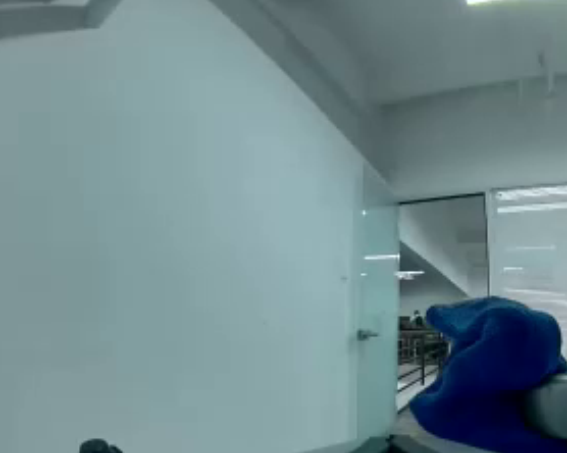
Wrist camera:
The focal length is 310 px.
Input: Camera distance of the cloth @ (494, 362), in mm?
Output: 96 millimeters
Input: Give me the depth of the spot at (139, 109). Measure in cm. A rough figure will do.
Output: 117 centimeters
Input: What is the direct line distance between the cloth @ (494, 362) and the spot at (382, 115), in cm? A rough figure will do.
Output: 353 centimeters
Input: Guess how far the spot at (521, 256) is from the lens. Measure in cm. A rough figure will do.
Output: 218 centimeters
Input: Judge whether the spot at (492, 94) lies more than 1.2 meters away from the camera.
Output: Yes
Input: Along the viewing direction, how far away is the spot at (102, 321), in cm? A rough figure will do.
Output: 93 centimeters
